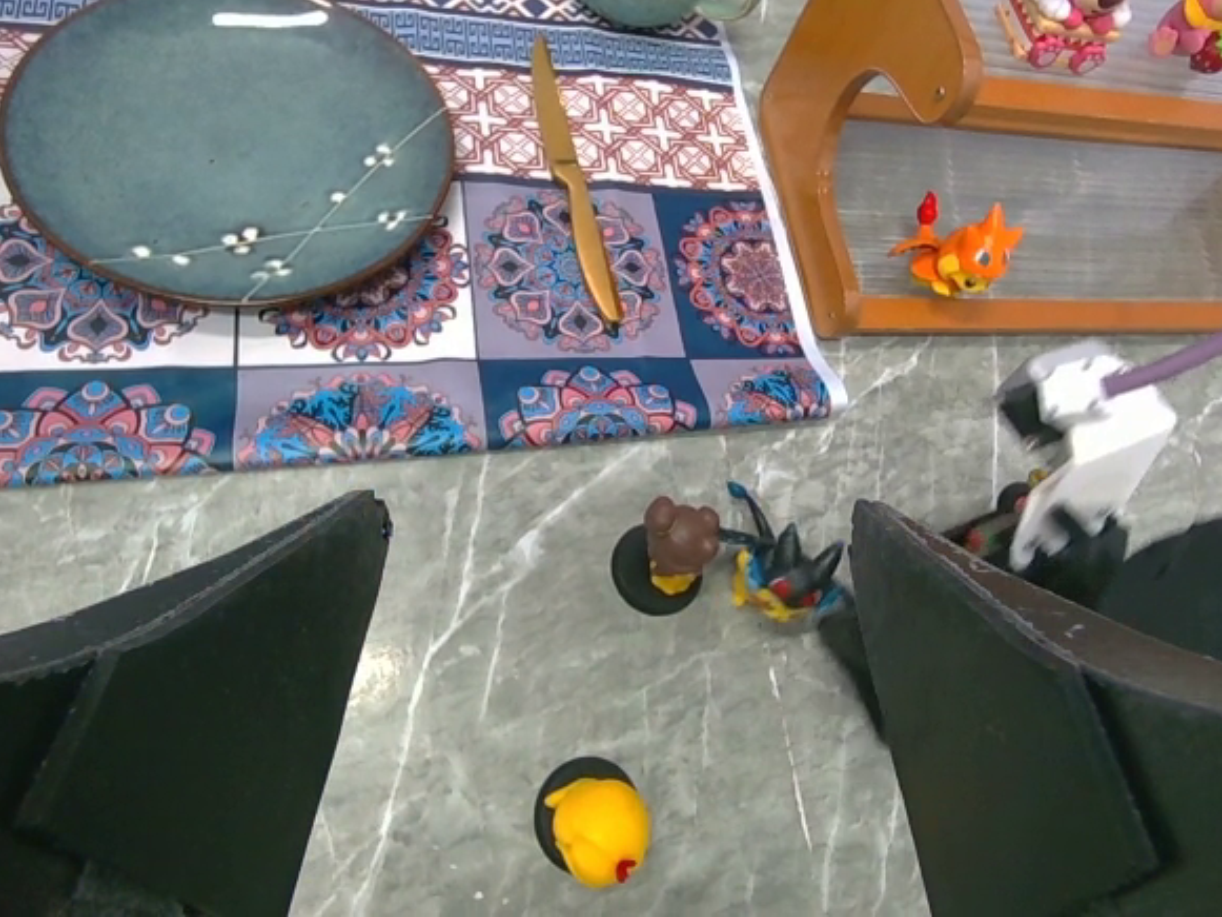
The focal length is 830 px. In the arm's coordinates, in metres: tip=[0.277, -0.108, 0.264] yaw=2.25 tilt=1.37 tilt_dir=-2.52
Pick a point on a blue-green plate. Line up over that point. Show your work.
Blue-green plate: pixel (219, 139)
Spot straight below the gripper: (477, 704)
Gap right in the image ≈ -0.168 m
Gap up in the image ≈ 0.273 m
Image right, in the arm's axes = (cos(yaw), sin(yaw)) = (cos(2.25), sin(2.25)) = (-0.628, 0.778)
Image up, in the arm's axes = (-sin(yaw), cos(yaw)) = (-0.778, -0.628)
Move = gap right × image right + gap up × image up = -0.168 × (-0.628, 0.778) + 0.273 × (-0.778, -0.628) = (-0.107, -0.302) m
New position = tip + move = (0.277, -0.108) + (-0.107, -0.302) = (0.170, -0.410) m
Distance to move = √((-0.107)² + (-0.302)²) = 0.320 m
Lined up before moving (within 0.02 m)? 0.320 ≥ 0.02, so no
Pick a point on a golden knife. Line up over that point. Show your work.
Golden knife: pixel (556, 133)
Spot straight below the gripper: (477, 704)
Gap right in the image ≈ 0.009 m
Gap up in the image ≈ 0.332 m
Image right, in the arm's axes = (cos(yaw), sin(yaw)) = (cos(2.25), sin(2.25)) = (-0.628, 0.778)
Image up, in the arm's axes = (-sin(yaw), cos(yaw)) = (-0.778, -0.628)
Move = gap right × image right + gap up × image up = 0.009 × (-0.628, 0.778) + 0.332 × (-0.778, -0.628) = (-0.264, -0.201) m
New position = tip + move = (0.277, -0.108) + (-0.264, -0.201) = (0.013, -0.309) m
Distance to move = √((-0.264)² + (-0.201)²) = 0.332 m
Lined up before moving (within 0.02 m)? 0.332 ≥ 0.02, so no
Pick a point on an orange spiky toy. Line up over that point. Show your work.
Orange spiky toy: pixel (958, 263)
Spot straight below the gripper: (477, 704)
Gap right in the image ≈ 0.234 m
Gap up in the image ≈ 0.240 m
Image right, in the arm's axes = (cos(yaw), sin(yaw)) = (cos(2.25), sin(2.25)) = (-0.628, 0.778)
Image up, in the arm's axes = (-sin(yaw), cos(yaw)) = (-0.778, -0.628)
Move = gap right × image right + gap up × image up = 0.234 × (-0.628, 0.778) + 0.240 × (-0.778, -0.628) = (-0.334, 0.031) m
New position = tip + move = (0.277, -0.108) + (-0.334, 0.031) = (-0.057, -0.077) m
Distance to move = √((-0.334)² + 0.031²) = 0.335 m
Lined up before moving (within 0.02 m)? 0.335 ≥ 0.02, so no
